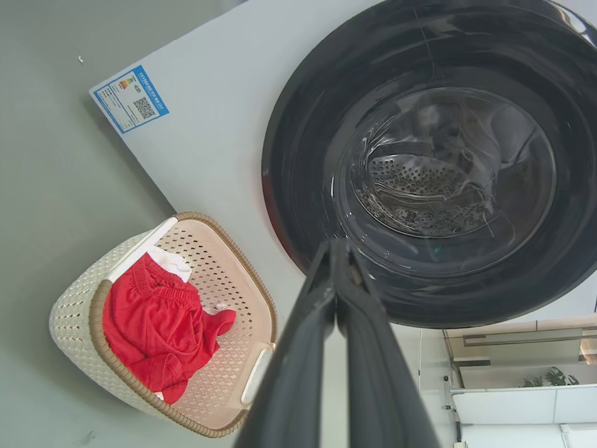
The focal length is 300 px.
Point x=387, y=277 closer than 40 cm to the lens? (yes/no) no
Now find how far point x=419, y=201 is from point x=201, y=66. 38.0 cm
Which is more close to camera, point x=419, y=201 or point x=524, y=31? point x=524, y=31
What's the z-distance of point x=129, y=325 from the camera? 45.0 cm
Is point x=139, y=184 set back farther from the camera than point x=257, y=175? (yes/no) yes
